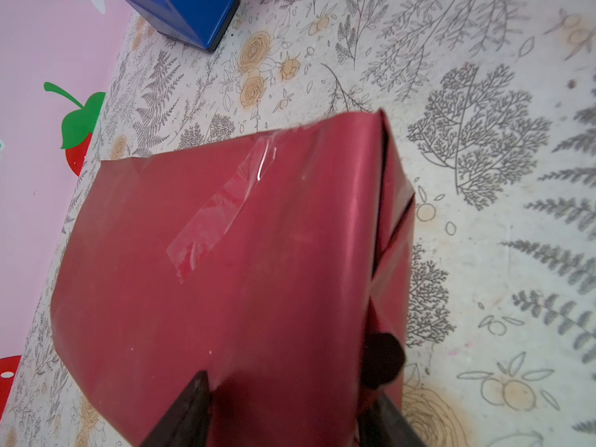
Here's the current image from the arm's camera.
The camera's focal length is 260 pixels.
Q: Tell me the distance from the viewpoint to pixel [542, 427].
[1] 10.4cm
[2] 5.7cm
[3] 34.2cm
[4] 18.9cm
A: [1] 10.4cm
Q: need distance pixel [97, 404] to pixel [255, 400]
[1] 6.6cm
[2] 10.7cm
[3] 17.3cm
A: [2] 10.7cm
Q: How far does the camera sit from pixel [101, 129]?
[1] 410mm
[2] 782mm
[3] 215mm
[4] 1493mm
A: [1] 410mm
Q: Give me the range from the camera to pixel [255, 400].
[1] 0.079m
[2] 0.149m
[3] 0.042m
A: [1] 0.079m
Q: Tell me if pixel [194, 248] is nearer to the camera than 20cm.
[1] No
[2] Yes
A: [2] Yes
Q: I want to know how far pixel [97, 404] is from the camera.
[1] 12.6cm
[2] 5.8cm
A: [1] 12.6cm
